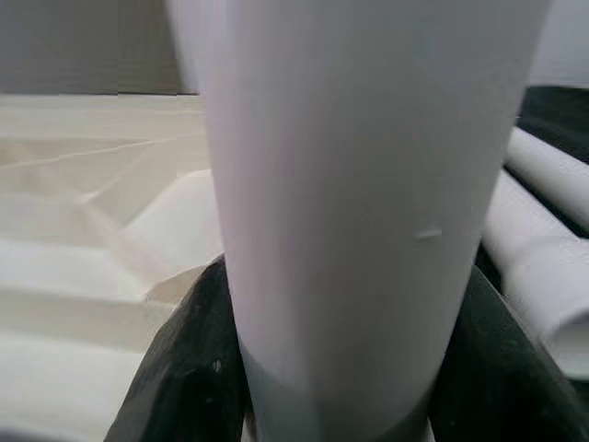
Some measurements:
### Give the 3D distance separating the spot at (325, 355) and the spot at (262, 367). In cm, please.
approx 1.2 cm

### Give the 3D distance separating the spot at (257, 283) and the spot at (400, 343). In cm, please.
approx 2.3 cm

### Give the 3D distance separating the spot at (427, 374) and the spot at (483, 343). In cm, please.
approx 1.0 cm

